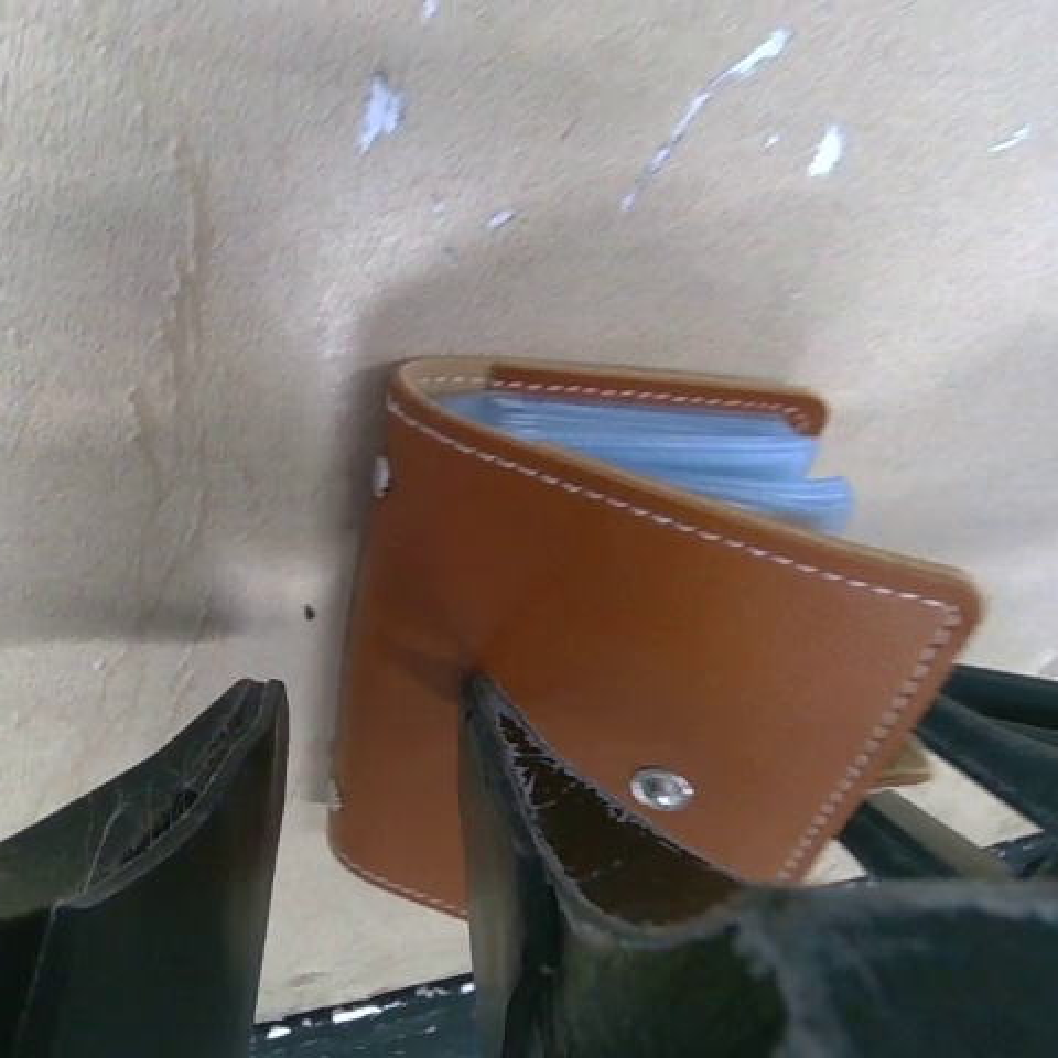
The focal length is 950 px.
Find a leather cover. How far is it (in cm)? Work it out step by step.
Location: (719, 649)
Edge pixels: (350, 621), (940, 682)
Size in pixels = sqrt((940 - 350)^2 + (682 - 621)^2) = 593 px
True size ≈ 8.3 cm
Depth = focal length * true size / size in pixels = 950 * 8.3 / 593 = 13.3 cm
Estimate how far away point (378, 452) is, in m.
0.146
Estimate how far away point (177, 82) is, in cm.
10.4
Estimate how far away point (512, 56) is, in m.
0.116
